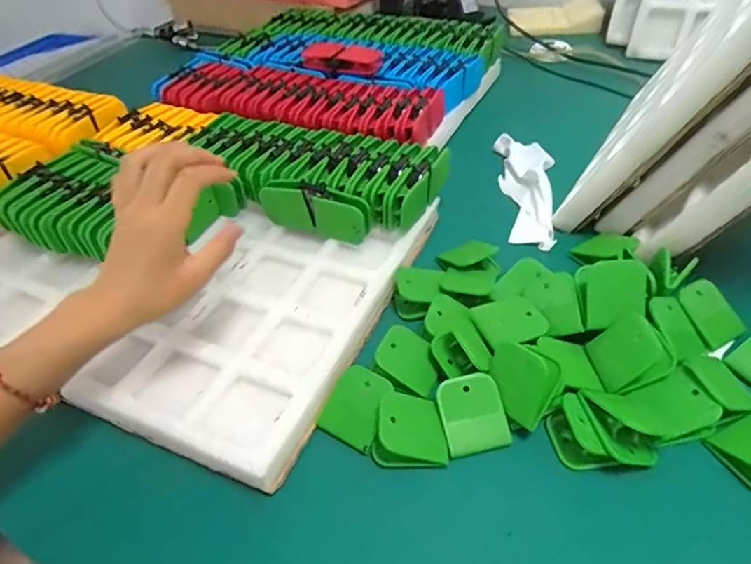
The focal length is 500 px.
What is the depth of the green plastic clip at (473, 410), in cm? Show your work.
Edges: (462, 376), (482, 452)
Real size: about 6.0 cm
Apparent size = sqrt((482 - 462)^2 + (452 - 376)^2) = 79 px
Depth = focal length * real size / apparent size = 500 * 6.0 / 79 = 38.0 cm
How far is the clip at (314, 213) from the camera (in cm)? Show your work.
Edges: (258, 196), (370, 223)
Real size: about 11.9 cm
Apparent size = sqrt((370 - 258)^2 + (223 - 196)^2) = 115 px
Depth = focal length * real size / apparent size = 500 * 11.9 / 115 = 51.7 cm
